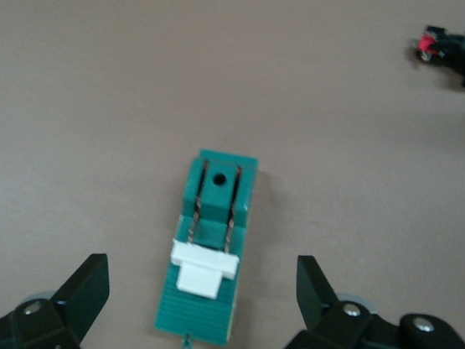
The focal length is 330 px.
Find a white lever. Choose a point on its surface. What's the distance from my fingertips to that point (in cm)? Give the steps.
Where the fingertips would meet: pixel (202, 274), depth: about 16.4 cm
White lever: pixel (202, 269), depth: about 18.4 cm
Forward = object depth - fingertip depth = 18.4 - 16.4 = 2.0 cm
Right of the fingertips: about -0.1 cm
Down from the fingertips: about 0.5 cm
Straight-line distance = sqrt(forward^2 + right^2 + down^2) = sqrt(2.0^2 + (-0.1)^2 + 0.5^2) = 2.1 cm
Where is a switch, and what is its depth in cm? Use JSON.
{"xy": [219, 198], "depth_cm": 19.9}
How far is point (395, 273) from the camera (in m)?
0.22
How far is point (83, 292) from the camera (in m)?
0.12
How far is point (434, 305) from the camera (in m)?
0.21
